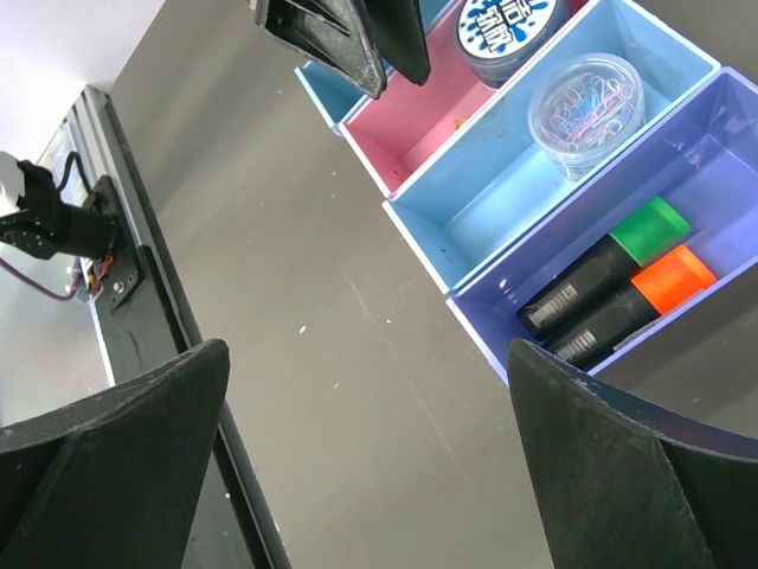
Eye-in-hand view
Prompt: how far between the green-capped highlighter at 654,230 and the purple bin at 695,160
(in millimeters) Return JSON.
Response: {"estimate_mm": 51}

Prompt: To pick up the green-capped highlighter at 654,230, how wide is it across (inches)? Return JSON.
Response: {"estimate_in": 1.0}

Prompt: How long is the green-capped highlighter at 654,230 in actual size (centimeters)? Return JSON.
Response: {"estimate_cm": 10.4}

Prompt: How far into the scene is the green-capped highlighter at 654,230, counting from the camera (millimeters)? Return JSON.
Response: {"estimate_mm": 257}

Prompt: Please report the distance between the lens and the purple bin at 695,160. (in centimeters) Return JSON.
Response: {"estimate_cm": 26.5}

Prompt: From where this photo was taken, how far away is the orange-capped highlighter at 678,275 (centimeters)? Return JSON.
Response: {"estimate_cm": 25.1}

